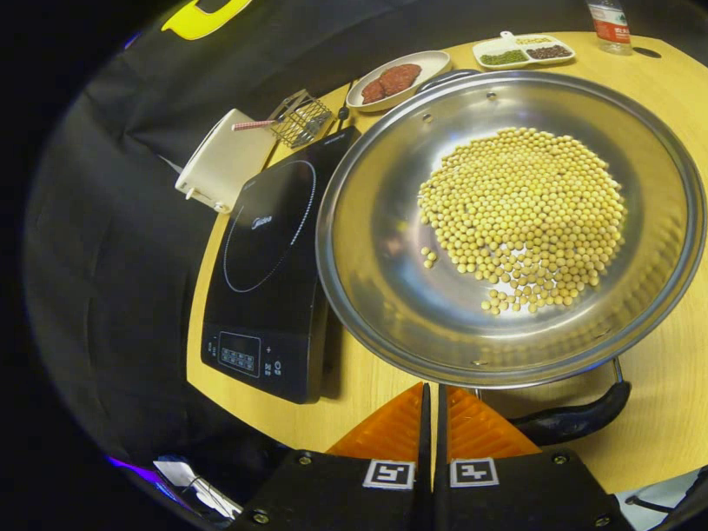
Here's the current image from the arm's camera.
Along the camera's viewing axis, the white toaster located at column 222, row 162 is 469 mm out.
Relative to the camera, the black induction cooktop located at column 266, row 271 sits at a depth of 305 mm.
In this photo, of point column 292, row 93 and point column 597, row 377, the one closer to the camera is point column 597, row 377.
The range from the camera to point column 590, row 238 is 137 mm.
